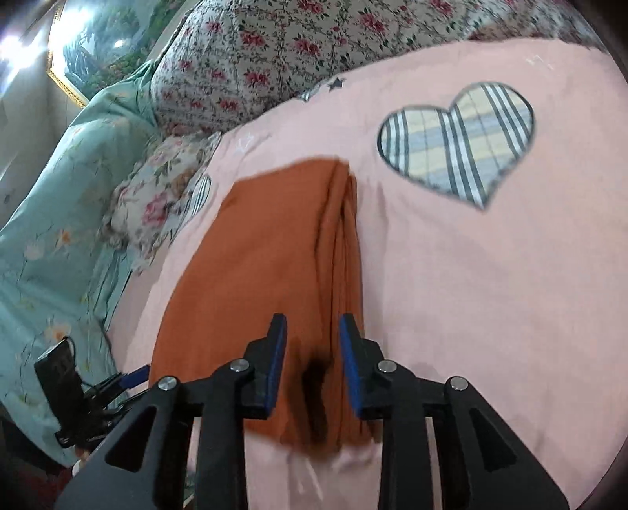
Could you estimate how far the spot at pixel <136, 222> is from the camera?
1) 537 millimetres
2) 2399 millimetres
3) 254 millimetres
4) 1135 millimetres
1
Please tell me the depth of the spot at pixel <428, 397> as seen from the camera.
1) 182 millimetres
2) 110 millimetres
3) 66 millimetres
3
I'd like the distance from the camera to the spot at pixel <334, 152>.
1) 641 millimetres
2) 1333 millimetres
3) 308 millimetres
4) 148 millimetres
3
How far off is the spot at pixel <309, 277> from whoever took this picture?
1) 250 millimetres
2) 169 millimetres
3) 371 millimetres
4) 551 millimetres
2
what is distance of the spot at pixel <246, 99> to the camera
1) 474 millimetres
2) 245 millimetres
1
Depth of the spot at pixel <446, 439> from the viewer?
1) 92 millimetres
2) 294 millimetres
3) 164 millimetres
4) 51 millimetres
4
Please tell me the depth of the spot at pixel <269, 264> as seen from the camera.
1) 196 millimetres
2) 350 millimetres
1
